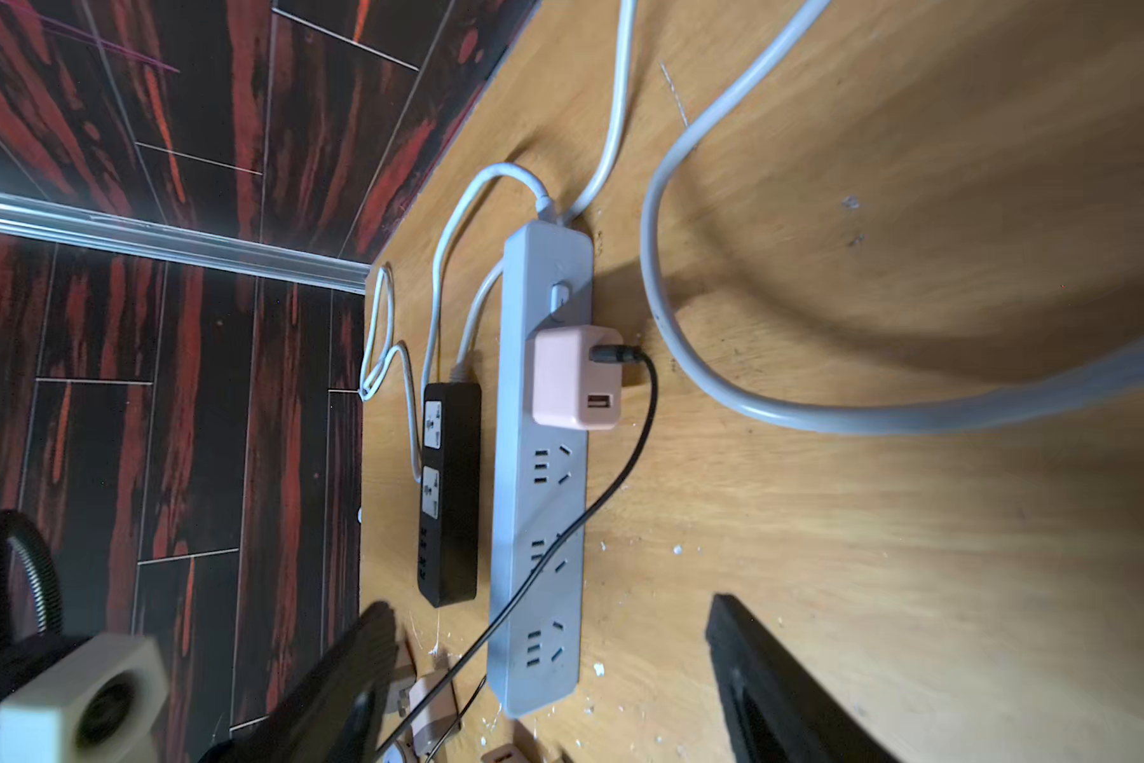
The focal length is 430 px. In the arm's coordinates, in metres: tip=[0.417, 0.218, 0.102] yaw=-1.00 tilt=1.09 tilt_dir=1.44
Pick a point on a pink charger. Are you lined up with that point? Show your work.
Pink charger: at (575, 381)
Spot straight below the gripper: (768, 560)
Offset right in the image ≈ -0.051 m
Offset up in the image ≈ 0.060 m
Image right, in the arm's axes = (cos(yaw), sin(yaw)) = (cos(-1.00), sin(-1.00)) = (0.540, -0.841)
Image up, in the arm's axes = (-sin(yaw), cos(yaw)) = (0.841, 0.540)
Move = offset right × image right + offset up × image up = -0.051 × (0.540, -0.841) + 0.060 × (0.841, 0.540) = (0.023, 0.075) m
Target = tip + move = (0.417, 0.218) + (0.023, 0.075) = (0.440, 0.293) m
Distance to move = √(0.023² + 0.075²) = 0.078 m
Lined up (within 0.02 m)? 0.078 ≥ 0.02, so no
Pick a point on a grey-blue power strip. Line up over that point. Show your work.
Grey-blue power strip: at (538, 475)
Spot straight below the gripper: (768, 560)
Offset right in the image ≈ -0.090 m
Offset up in the image ≈ 0.023 m
Image right, in the arm's axes = (cos(yaw), sin(yaw)) = (cos(-1.00), sin(-1.00)) = (0.540, -0.841)
Image up, in the arm's axes = (-sin(yaw), cos(yaw)) = (0.841, 0.540)
Move = offset right × image right + offset up × image up = -0.090 × (0.540, -0.841) + 0.023 × (0.841, 0.540) = (-0.029, 0.088) m
Target = tip + move = (0.417, 0.218) + (-0.029, 0.088) = (0.388, 0.306) m
Distance to move = √((-0.029)² + 0.088²) = 0.093 m
Lined up before the move (within 0.02 m)? 0.093 ≥ 0.02, so no
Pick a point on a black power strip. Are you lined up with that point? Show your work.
Black power strip: at (447, 489)
Spot straight below the gripper: (768, 560)
Offset right in the image ≈ -0.225 m
Offset up in the image ≈ 0.005 m
Image right, in the arm's axes = (cos(yaw), sin(yaw)) = (cos(-1.00), sin(-1.00)) = (0.540, -0.841)
Image up, in the arm's axes = (-sin(yaw), cos(yaw)) = (0.841, 0.540)
Move = offset right × image right + offset up × image up = -0.225 × (0.540, -0.841) + 0.005 × (0.841, 0.540) = (-0.117, 0.192) m
Target = tip + move = (0.417, 0.218) + (-0.117, 0.192) = (0.300, 0.410) m
Distance to move = √((-0.117)² + 0.192²) = 0.225 m
Lined up (within 0.02 m)? 0.225 ≥ 0.02, so no
